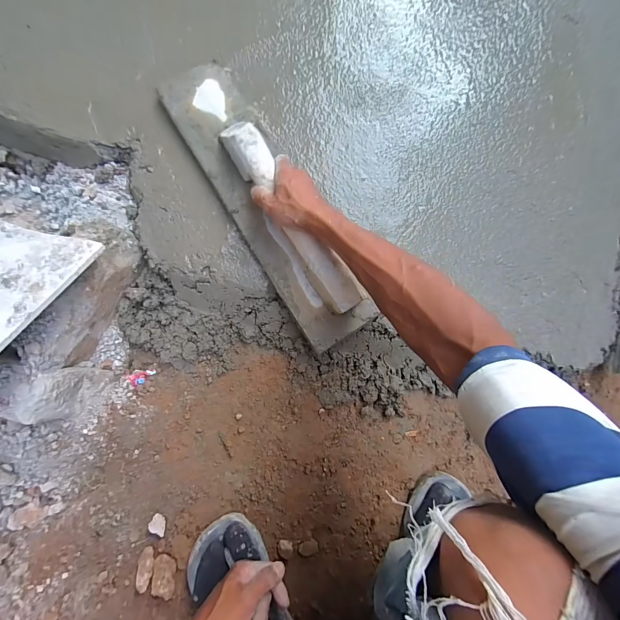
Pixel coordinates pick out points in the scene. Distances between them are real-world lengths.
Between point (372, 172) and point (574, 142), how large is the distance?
15.35 inches

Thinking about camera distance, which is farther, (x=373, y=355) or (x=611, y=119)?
(x=611, y=119)

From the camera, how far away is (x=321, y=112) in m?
0.52

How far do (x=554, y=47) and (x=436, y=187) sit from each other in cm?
39.3

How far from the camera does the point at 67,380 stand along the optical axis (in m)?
0.43

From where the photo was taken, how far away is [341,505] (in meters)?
0.50

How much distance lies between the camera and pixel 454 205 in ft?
1.75

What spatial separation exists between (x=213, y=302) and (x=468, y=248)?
0.44 m

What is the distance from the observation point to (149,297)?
49.6 centimetres

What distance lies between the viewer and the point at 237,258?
0.49 metres

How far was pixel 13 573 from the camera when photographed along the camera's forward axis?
0.45 m

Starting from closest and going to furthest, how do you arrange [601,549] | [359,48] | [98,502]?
1. [601,549]
2. [98,502]
3. [359,48]

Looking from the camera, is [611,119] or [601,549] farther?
[611,119]

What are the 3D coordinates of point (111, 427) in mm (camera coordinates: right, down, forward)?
(-309, 184, 481)

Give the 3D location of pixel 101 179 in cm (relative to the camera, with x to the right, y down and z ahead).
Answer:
(-33.4, -20.9, 49.5)

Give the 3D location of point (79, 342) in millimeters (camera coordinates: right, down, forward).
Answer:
(-327, 45, 437)

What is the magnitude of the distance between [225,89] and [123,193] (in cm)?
23.6

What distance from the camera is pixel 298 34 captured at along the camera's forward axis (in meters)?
0.53

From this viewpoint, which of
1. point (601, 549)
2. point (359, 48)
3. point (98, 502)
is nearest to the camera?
point (601, 549)

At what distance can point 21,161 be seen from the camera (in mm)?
518

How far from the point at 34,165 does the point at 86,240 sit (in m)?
0.25

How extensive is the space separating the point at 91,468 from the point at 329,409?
38.0cm

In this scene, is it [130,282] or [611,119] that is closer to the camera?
[130,282]
